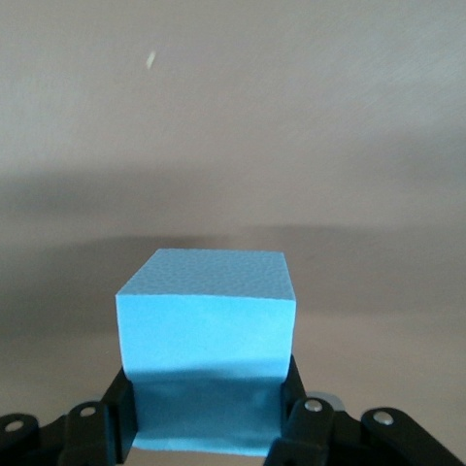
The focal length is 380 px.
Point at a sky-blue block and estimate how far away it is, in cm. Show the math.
Pixel: (206, 316)
Edge pixels: (120, 348), (289, 354)
Apparent size = √((289 - 120)² + (354 - 348)²) = 169 px
Physical size ≈ 5.7 cm
Distance from the camera = focal length · physical size / apparent size = 380 · 5.7 / 169 = 12.8 cm
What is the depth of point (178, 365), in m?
0.126
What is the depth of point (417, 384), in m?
0.290
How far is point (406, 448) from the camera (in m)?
0.093
